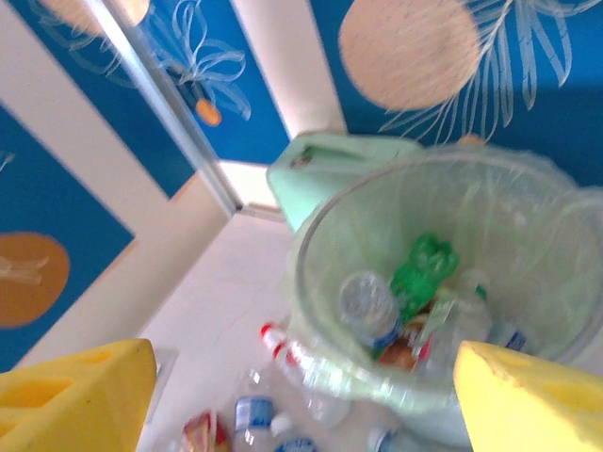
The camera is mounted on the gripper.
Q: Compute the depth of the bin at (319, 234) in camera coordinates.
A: 0.406 metres
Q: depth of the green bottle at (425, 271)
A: 0.462 metres
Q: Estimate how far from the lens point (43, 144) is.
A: 0.612 metres
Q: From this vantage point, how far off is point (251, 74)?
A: 0.608 metres
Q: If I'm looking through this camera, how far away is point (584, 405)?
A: 0.071 metres
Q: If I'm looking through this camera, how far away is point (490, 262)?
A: 0.467 metres
